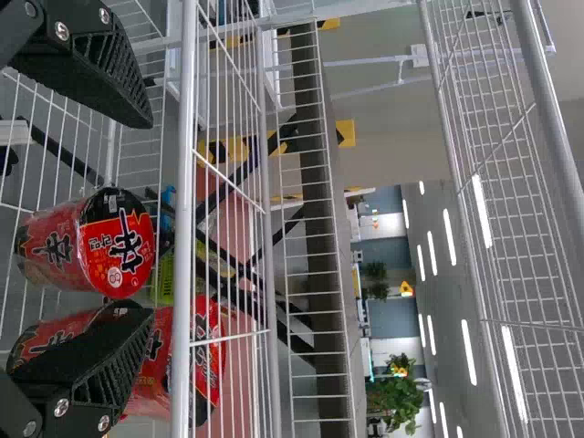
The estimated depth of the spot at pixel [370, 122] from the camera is 164 cm.
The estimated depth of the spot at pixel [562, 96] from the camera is 148 cm.
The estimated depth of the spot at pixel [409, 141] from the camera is 174 cm.
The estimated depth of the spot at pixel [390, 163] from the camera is 197 cm.
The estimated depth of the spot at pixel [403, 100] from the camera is 163 cm.
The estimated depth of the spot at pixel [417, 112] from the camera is 160 cm.
